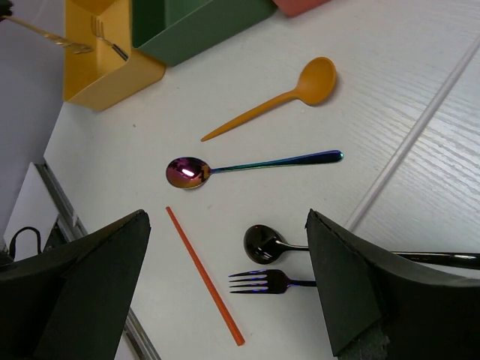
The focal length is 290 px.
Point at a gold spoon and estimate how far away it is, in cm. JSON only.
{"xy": [316, 84], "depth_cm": 27.6}
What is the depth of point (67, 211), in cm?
56.3
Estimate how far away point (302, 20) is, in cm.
30.0
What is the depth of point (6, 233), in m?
0.710
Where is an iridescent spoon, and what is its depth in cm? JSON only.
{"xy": [187, 172], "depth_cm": 34.5}
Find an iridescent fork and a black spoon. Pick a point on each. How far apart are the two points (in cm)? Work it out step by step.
Iridescent fork: at (271, 281), depth ≈ 29.3 cm
Black spoon: at (264, 244), depth ≈ 29.3 cm
Difference in the image plane ≈ 3.8 cm
Depth difference = 29.3 − 29.3 = 0.0 cm
Total distance = √(difference in the image plane² + depth difference²) = √(3.8² + 0.0²) = 3.8 cm
